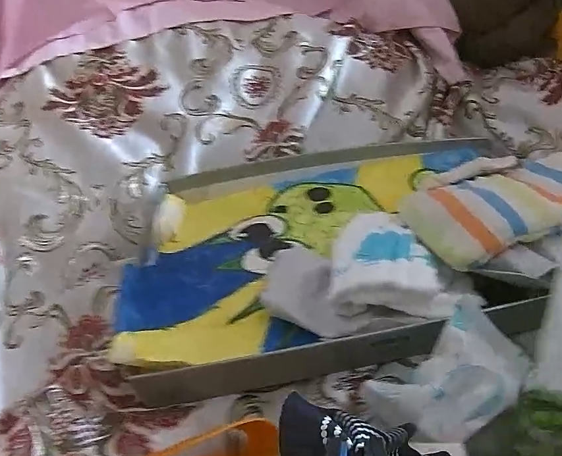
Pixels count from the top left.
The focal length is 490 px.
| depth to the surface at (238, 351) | 0.320 metres |
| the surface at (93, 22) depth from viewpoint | 0.660 metres |
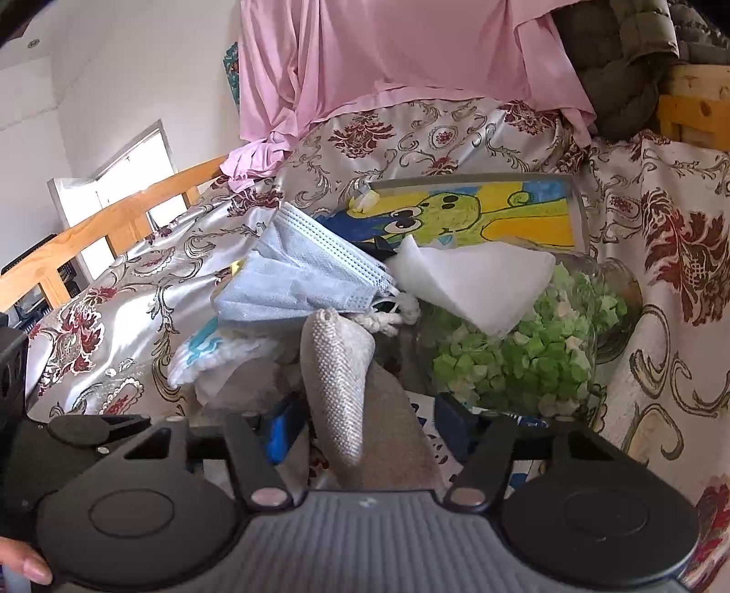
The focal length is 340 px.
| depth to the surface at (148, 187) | 0.597 metres |
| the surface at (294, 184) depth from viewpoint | 0.619 metres |
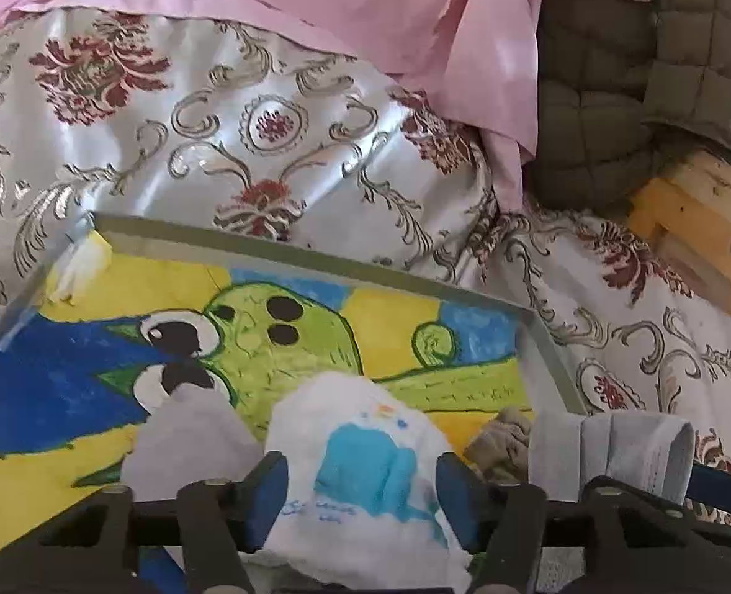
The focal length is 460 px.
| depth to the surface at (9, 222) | 0.249 metres |
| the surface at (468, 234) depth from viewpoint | 0.444 metres |
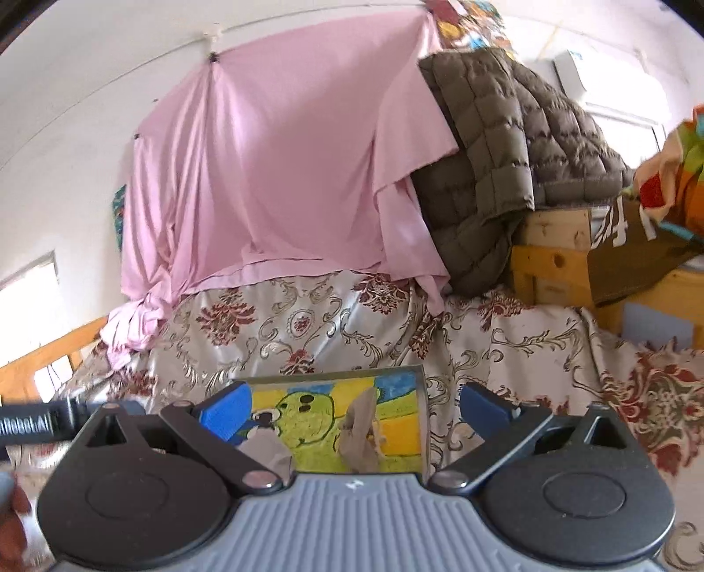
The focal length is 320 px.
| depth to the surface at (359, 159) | 0.970 metres |
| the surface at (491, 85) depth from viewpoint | 0.532 metres |
